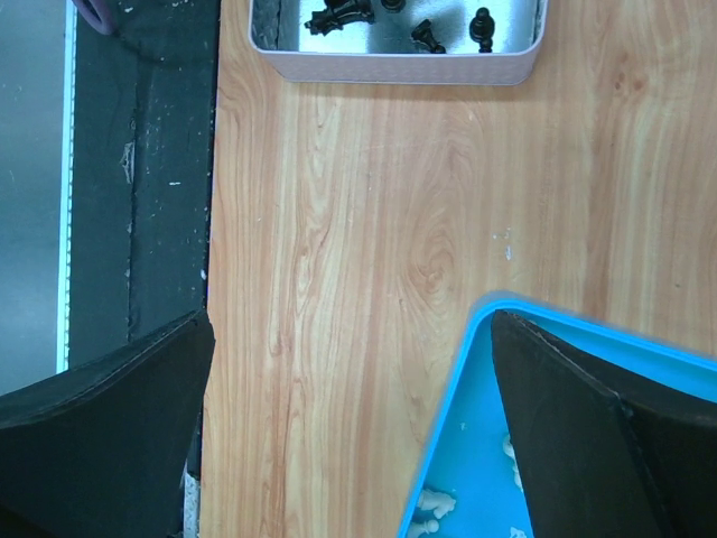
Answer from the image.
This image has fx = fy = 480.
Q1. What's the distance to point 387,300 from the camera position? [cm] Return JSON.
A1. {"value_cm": 32.9}

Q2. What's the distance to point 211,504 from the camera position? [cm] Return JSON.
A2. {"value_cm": 36.6}

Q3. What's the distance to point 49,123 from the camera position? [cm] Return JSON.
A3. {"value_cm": 37.4}

